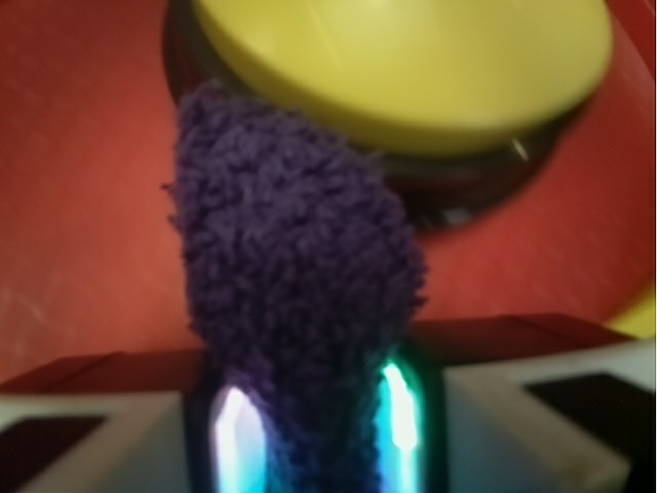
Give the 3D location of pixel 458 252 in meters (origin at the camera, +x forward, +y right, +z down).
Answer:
(0.077, 0.034, 0.000)

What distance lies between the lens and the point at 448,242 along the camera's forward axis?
7.7cm

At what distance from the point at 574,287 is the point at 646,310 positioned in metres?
0.02

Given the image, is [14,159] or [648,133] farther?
[648,133]

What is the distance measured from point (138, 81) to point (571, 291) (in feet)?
0.38

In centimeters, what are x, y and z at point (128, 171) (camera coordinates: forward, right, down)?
(7.2, -4.0, -1.7)

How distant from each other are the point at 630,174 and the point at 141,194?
0.13 meters

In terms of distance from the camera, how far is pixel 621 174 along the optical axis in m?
0.09

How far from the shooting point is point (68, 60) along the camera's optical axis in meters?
0.07

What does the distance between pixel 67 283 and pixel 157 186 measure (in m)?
0.03

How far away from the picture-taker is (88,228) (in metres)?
0.07

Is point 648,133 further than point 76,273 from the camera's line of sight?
Yes

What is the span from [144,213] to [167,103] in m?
0.03

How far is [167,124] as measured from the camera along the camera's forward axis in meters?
0.07

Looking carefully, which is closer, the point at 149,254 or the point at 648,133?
the point at 149,254

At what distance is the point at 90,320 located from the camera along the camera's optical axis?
0.07 meters

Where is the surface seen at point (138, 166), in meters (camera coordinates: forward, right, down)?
(0.072, -0.038, -0.018)

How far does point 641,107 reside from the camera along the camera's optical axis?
0.299 feet

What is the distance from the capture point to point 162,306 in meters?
0.07

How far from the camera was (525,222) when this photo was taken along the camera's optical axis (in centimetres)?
8.0
